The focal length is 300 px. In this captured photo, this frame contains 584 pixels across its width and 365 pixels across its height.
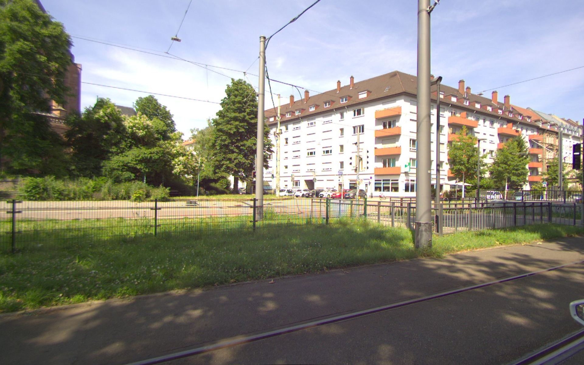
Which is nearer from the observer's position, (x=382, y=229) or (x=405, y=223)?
(x=382, y=229)

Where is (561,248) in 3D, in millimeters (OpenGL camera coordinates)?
(6650, -1529, -7448)

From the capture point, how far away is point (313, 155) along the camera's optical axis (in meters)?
58.4

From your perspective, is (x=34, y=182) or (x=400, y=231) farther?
(x=34, y=182)

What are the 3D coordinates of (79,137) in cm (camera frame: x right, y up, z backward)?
(-2352, 494, -3277)

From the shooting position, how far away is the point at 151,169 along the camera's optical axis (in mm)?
30497

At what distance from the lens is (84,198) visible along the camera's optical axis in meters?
25.8

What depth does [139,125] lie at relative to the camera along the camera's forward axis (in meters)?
28.6

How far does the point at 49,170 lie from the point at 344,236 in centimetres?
3206

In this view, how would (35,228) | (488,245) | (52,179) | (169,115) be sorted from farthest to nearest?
(169,115) → (52,179) → (35,228) → (488,245)

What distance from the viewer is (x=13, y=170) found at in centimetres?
2755

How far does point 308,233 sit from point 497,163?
44924 mm

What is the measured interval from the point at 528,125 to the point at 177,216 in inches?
3090

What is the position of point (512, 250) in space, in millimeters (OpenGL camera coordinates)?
(5160, -1489, -7064)

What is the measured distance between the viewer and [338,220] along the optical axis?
10.4 m

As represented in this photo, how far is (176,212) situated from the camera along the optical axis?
55.4ft

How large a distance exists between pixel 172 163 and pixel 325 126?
32.2m

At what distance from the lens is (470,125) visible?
53869mm

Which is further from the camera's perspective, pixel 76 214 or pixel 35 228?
pixel 76 214

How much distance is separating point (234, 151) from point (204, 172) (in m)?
4.82

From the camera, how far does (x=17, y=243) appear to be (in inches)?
264

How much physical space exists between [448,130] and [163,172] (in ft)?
146

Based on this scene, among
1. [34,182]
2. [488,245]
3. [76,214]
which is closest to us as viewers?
[488,245]
